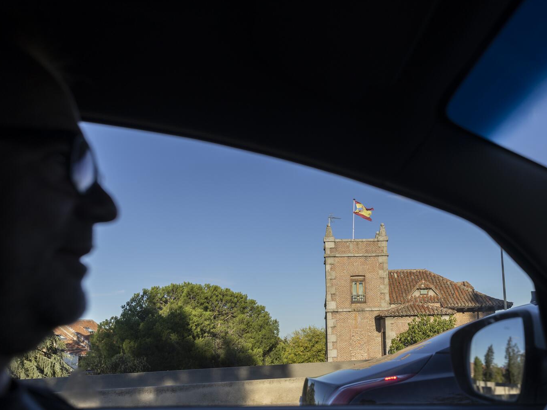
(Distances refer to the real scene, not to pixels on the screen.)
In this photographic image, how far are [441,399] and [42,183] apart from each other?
2058 millimetres

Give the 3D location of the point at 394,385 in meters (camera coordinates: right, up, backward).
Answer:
(0.58, -0.87, -2.57)

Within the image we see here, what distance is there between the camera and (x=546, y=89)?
164 cm

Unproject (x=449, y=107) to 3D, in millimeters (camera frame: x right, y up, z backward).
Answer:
(574, 320, -1729)

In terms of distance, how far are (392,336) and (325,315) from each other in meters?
2.12

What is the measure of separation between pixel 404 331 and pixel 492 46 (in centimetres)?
831

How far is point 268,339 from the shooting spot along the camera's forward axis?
1293cm

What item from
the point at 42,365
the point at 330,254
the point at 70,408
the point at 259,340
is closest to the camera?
the point at 70,408

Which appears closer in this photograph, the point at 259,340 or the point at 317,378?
the point at 317,378

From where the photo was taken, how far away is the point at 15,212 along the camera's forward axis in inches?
33.8

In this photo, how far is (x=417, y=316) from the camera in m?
8.07

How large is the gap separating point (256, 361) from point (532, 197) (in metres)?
11.2

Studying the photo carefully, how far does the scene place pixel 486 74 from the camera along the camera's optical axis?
159 centimetres

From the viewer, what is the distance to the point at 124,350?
609 cm

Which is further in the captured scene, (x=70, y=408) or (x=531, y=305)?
(x=531, y=305)

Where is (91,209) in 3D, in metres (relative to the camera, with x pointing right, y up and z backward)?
(-0.34, -0.01, -1.05)

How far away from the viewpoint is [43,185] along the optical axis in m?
0.94

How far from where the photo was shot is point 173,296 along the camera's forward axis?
1049 cm

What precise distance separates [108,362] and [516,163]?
477 cm

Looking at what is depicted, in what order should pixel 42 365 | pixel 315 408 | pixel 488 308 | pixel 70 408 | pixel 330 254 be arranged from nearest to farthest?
pixel 70 408, pixel 42 365, pixel 315 408, pixel 488 308, pixel 330 254

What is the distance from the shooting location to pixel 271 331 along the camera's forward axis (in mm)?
13294

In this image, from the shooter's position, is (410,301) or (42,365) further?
(410,301)

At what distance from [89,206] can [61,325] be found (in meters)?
0.23
